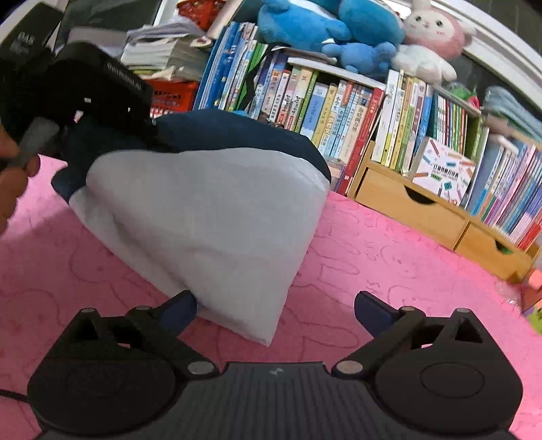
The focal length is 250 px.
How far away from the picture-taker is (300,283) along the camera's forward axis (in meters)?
0.221

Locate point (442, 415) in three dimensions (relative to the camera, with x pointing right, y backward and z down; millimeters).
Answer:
(34, -33, 37)

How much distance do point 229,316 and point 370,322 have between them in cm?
8.6

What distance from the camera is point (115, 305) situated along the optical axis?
0.137 m

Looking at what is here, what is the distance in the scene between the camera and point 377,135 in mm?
467

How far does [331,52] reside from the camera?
403mm

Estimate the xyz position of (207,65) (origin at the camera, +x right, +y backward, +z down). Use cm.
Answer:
(-14.1, -42.1, -34.4)

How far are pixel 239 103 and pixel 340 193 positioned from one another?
0.270 meters

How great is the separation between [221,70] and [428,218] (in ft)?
1.650

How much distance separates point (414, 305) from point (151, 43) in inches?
26.89

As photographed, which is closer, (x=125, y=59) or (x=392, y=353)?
(x=392, y=353)

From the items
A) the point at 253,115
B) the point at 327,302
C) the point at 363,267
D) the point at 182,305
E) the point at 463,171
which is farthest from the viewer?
the point at 253,115

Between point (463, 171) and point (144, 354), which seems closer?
point (144, 354)

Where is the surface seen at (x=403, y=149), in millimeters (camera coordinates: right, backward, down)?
(262, -456, -175)

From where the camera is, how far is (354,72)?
0.405 m

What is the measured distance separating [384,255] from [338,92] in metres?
0.325

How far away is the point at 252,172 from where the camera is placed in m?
0.208

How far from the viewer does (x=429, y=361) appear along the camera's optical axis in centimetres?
5.2

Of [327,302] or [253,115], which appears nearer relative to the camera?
[327,302]

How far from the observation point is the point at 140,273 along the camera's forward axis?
0.166 meters

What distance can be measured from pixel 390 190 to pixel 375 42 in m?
0.306

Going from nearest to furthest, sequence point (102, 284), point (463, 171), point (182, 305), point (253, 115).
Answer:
point (182, 305), point (102, 284), point (463, 171), point (253, 115)

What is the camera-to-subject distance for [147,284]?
162 mm
